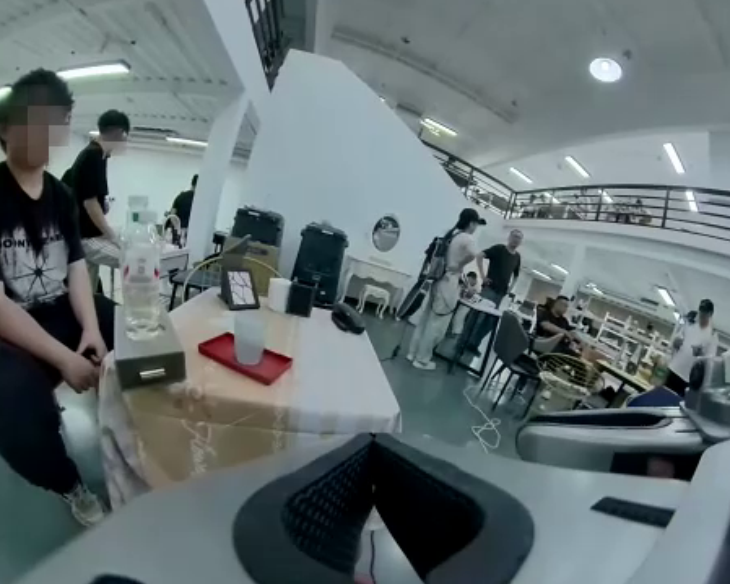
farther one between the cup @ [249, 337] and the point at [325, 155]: point at [325, 155]
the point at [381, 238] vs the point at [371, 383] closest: point at [371, 383]
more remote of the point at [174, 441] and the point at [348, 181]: point at [348, 181]
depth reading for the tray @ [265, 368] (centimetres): 47
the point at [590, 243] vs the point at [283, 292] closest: point at [283, 292]
